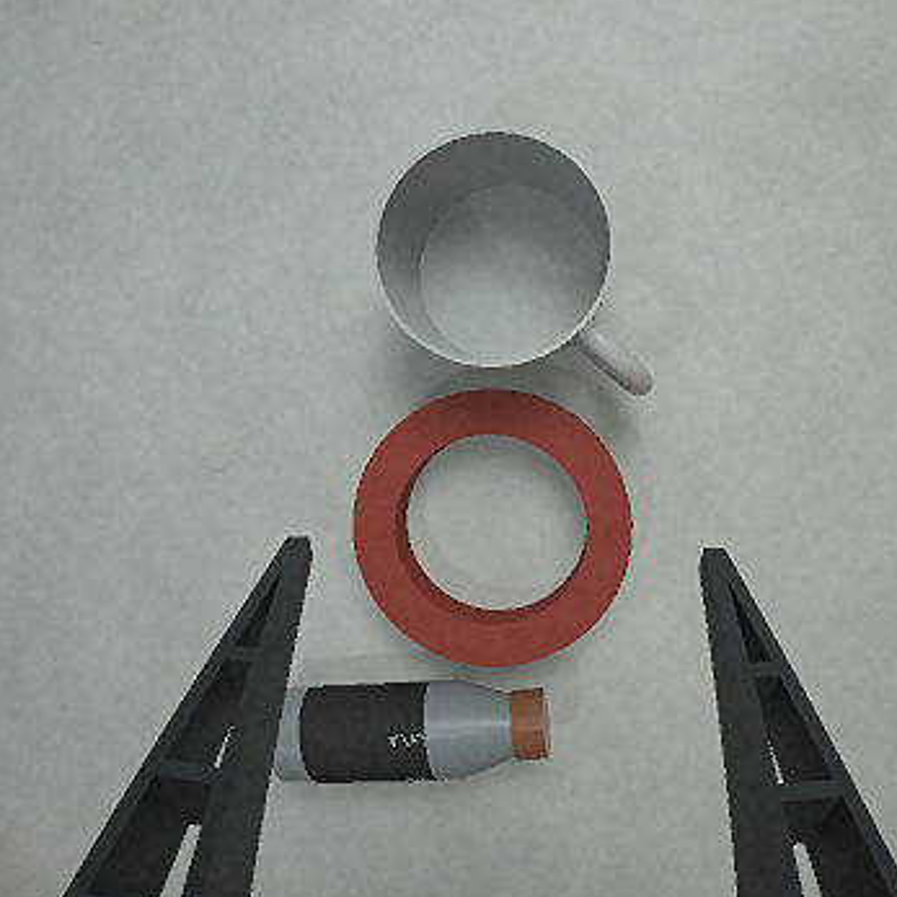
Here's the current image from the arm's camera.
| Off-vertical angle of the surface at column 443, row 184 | 2 deg |
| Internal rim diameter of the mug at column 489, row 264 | 8 cm |
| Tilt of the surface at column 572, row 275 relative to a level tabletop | 0 deg |
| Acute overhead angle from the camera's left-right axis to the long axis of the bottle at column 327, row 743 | 7 deg |
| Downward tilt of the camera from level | 80 deg |
